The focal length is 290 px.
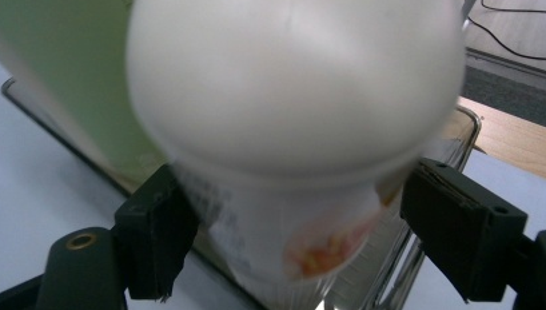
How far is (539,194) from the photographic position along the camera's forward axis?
21.6cm

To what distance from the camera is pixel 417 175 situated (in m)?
0.09

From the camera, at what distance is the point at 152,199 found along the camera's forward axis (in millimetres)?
71

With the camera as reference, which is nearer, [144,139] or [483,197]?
[483,197]

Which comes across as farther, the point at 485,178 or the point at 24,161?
the point at 24,161

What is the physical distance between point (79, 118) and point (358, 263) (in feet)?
0.58

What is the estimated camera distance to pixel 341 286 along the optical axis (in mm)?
183

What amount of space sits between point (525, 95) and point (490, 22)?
0.52m

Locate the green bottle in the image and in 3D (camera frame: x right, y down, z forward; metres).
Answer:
[60,76], at (-0.079, -0.029, 0.108)

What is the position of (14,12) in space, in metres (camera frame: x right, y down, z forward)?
(-0.079, -0.043, 0.088)

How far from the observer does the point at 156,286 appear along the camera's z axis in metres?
0.07

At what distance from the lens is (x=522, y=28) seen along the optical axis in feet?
4.63

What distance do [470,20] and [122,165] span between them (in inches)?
72.21

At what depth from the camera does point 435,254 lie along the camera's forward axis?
0.08 meters

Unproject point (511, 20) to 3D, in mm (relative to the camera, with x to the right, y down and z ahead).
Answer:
(1209, -679, 1451)

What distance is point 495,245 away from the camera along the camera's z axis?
2.58 inches

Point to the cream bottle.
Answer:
[287,96]

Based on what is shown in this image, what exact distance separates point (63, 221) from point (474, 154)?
32.8 centimetres

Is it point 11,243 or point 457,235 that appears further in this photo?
point 11,243
